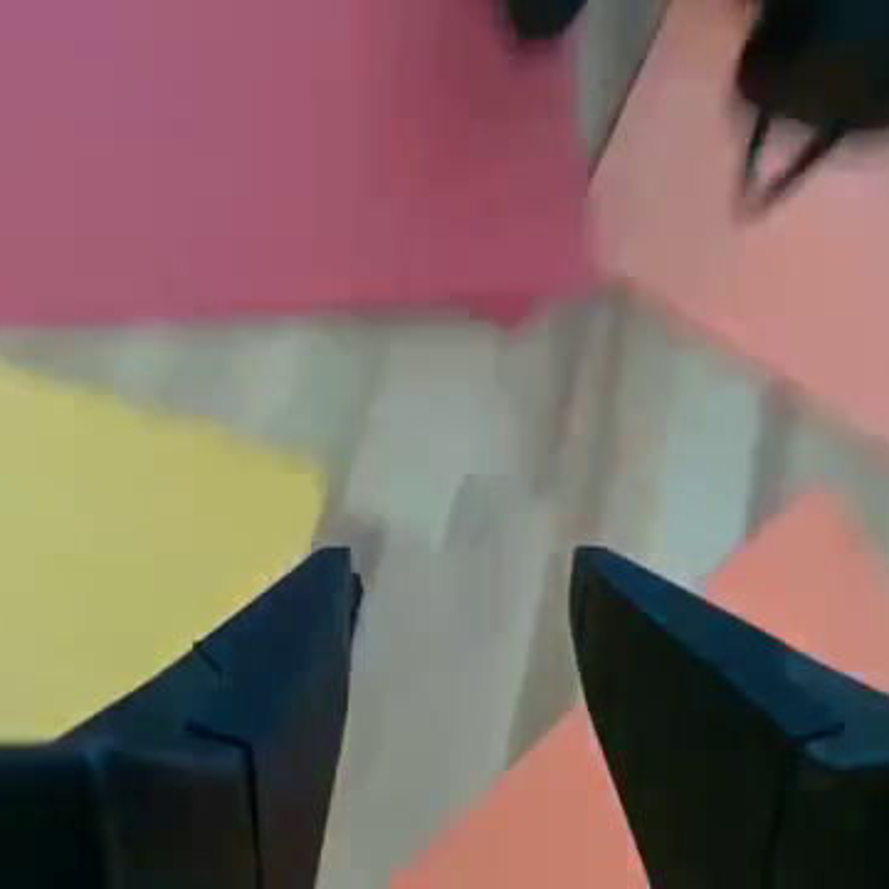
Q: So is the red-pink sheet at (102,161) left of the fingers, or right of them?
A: Left.
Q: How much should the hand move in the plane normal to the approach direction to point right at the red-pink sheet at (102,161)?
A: Shift 133 millimeters left and 56 millimeters up.
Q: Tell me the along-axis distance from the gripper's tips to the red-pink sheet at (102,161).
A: Around 255 millimeters forward.
